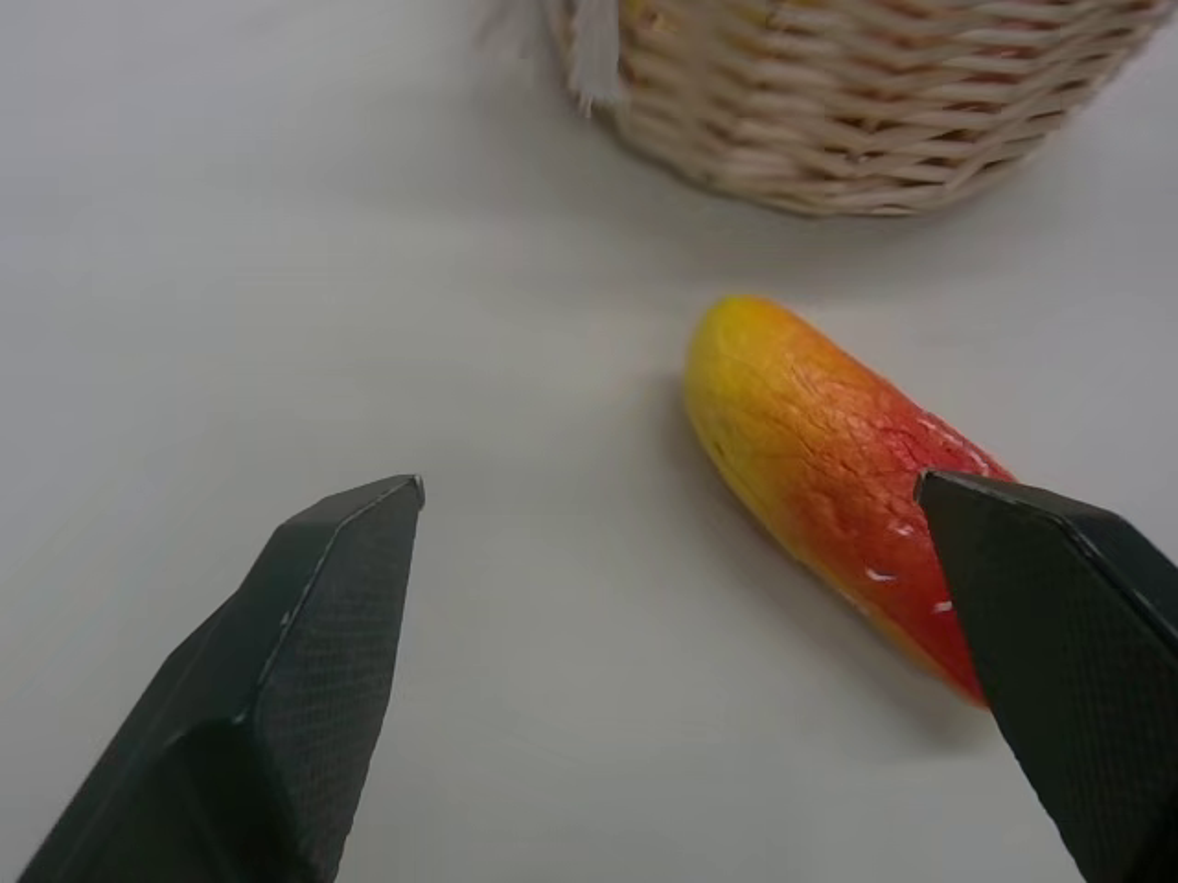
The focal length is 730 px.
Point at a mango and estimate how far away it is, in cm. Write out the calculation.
Location: (836, 479)
Edge pixels: (801, 563), (926, 411)
Size in pixels = sqrt((926 - 801)**2 + (563 - 411)**2) = 197 px
Physical size ~ 4.7 cm
Depth = focal length * physical size / size in pixels = 730 * 4.7 / 197 = 17.4 cm
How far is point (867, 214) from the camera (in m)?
0.238
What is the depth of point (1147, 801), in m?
0.061
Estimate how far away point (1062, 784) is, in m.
0.071
